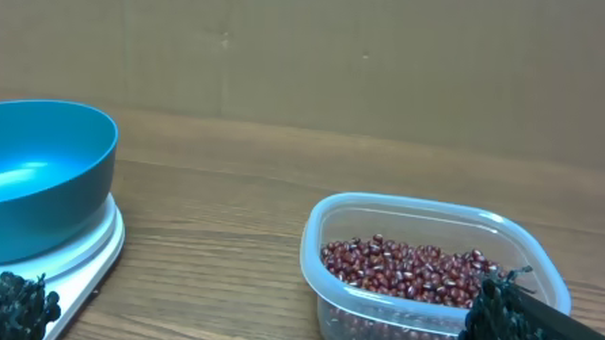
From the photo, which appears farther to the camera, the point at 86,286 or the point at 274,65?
the point at 274,65

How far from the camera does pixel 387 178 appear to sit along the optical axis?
1.718ft

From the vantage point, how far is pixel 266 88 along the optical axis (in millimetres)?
608

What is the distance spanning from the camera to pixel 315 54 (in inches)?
22.82

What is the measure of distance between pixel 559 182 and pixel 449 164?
125mm

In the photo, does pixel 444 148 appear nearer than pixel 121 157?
No

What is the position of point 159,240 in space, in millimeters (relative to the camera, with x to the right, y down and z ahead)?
(-127, 62, 385)

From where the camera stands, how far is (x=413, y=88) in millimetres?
588

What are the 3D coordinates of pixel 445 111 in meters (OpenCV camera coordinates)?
(0.188, -0.078, 0.599)

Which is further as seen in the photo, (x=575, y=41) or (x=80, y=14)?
(x=80, y=14)

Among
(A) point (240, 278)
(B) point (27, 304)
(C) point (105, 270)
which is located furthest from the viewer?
(A) point (240, 278)

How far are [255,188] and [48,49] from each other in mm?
408

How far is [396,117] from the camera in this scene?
1.995 ft

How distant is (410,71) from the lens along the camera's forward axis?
0.58 metres

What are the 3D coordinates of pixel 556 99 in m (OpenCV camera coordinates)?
(0.318, -0.090, 0.577)

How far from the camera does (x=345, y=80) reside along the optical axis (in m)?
0.59

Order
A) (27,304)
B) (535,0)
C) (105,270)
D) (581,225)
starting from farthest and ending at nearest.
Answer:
(535,0)
(581,225)
(105,270)
(27,304)

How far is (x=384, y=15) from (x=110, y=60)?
0.39 m

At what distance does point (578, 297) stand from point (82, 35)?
0.65m

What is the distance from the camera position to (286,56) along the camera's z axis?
22.99 inches

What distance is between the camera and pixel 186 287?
1.116 feet

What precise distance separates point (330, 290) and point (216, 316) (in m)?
0.10

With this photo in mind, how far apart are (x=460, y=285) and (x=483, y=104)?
0.35 metres
